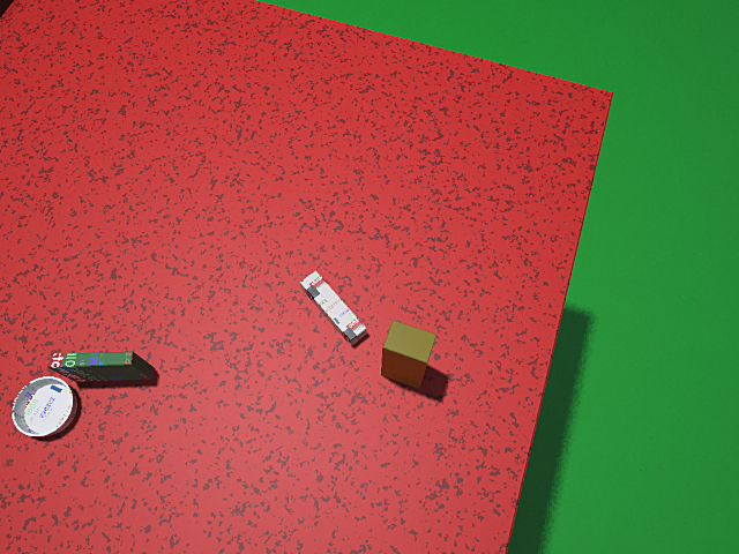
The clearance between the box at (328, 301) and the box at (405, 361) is 2.7cm.
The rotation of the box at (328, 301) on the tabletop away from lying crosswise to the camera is 50 degrees.
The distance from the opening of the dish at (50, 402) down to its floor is 1.3cm.
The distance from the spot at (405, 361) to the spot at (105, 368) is 25.5cm.
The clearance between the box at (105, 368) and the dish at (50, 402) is 0.4cm.
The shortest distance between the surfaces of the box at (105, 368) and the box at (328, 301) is 15.4cm.
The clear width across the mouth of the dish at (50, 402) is 4.9cm.
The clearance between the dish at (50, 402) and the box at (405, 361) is 27.1cm.
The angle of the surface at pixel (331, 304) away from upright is 90 degrees.
